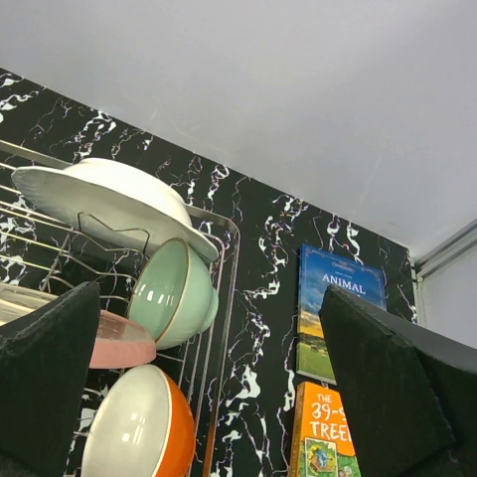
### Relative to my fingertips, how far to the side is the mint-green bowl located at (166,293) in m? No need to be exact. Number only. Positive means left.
0.05

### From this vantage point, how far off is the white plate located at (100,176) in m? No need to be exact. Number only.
0.32

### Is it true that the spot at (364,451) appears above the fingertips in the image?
no

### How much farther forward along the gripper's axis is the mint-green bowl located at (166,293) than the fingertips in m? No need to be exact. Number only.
0.15

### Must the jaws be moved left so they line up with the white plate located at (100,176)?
yes

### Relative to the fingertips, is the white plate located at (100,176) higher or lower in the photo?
higher

